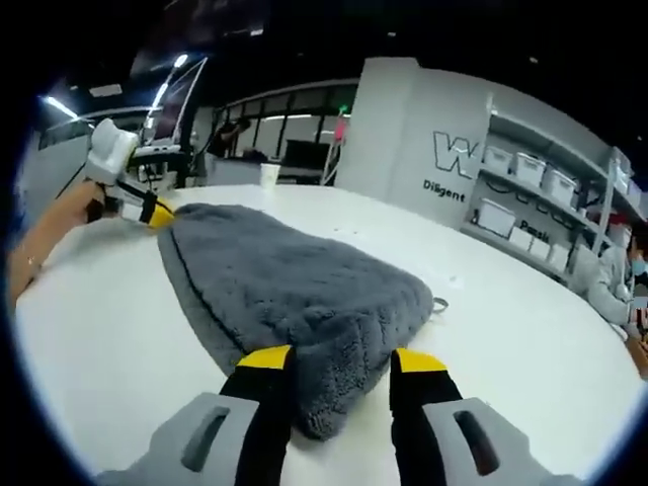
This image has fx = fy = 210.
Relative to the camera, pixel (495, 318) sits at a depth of 22.7 cm.
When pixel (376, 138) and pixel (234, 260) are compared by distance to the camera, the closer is pixel (234, 260).
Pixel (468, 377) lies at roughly 13.5 cm from the camera.
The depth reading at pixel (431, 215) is 230.5 cm.
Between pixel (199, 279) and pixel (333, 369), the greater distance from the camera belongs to pixel (199, 279).
